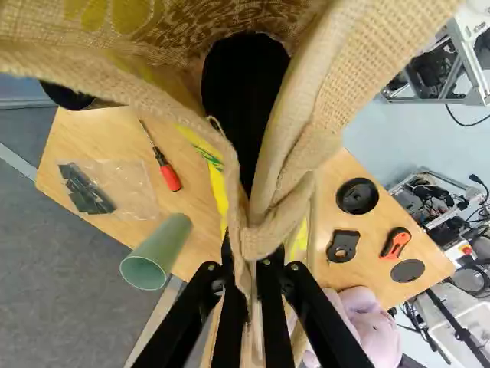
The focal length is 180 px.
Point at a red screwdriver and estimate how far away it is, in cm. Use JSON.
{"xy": [171, 176], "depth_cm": 43.0}
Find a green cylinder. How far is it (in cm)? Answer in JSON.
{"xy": [156, 251], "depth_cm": 35.6}
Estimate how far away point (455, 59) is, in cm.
49.6
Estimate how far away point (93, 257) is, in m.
0.504
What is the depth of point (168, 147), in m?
0.423
